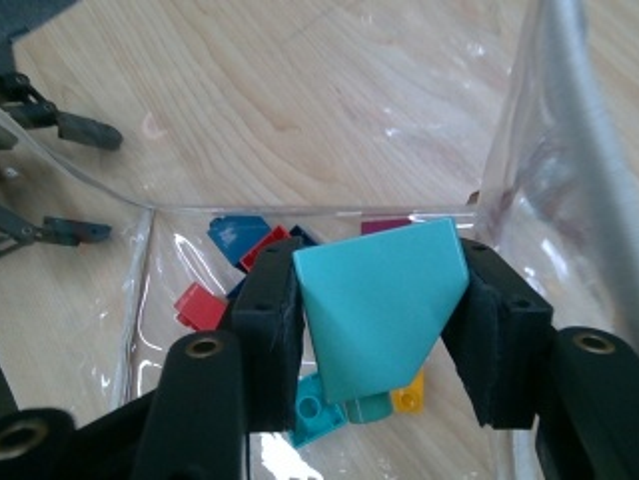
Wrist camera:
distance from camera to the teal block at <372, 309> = 8.3 cm.
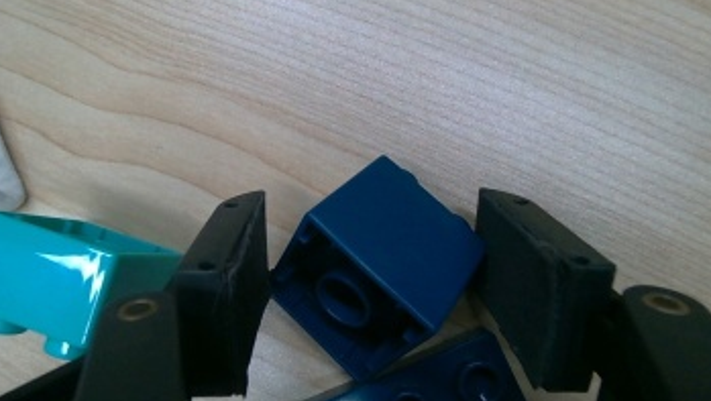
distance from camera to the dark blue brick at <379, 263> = 7.8 cm.
